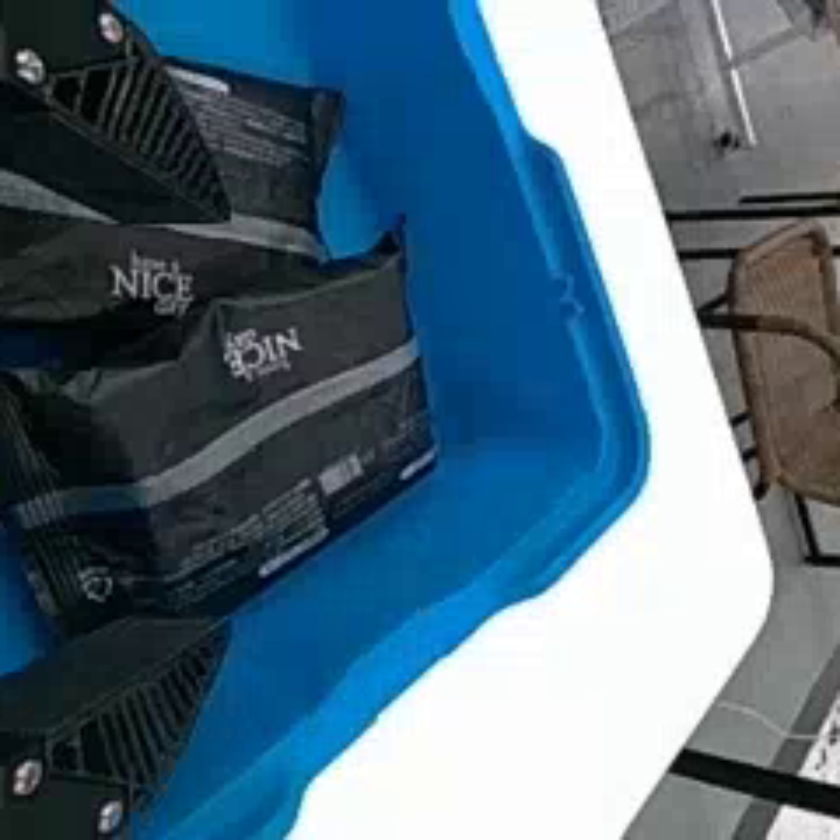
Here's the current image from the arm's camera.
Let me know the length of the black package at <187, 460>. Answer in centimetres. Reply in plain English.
The longest side of the black package at <187, 460> is approximately 11.9 centimeters.

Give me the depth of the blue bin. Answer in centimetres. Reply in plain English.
Measured from the camera, the blue bin is 22.8 centimeters away.

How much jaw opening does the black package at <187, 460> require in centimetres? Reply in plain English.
The breadth of the black package at <187, 460> is about 7.5 centimeters.

